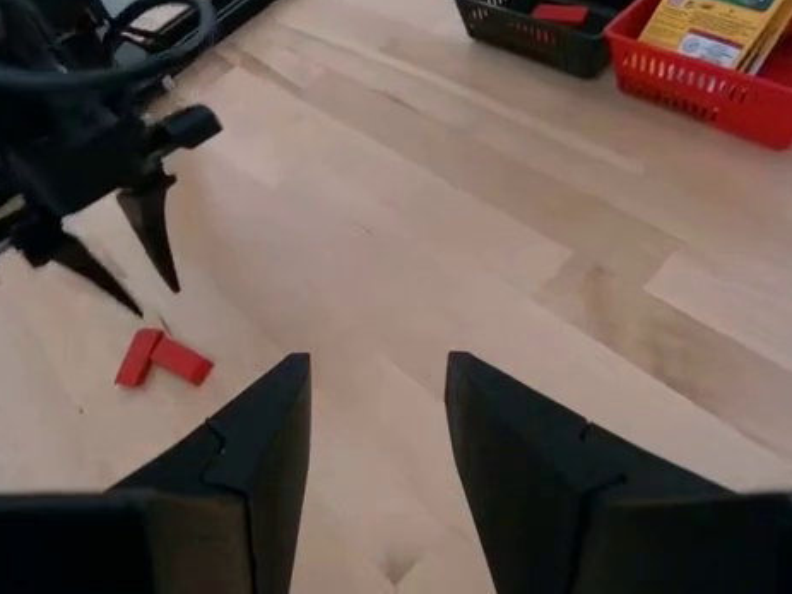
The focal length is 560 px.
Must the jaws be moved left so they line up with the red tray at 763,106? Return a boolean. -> false
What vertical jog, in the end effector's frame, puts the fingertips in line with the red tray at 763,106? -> up: 3.6 cm
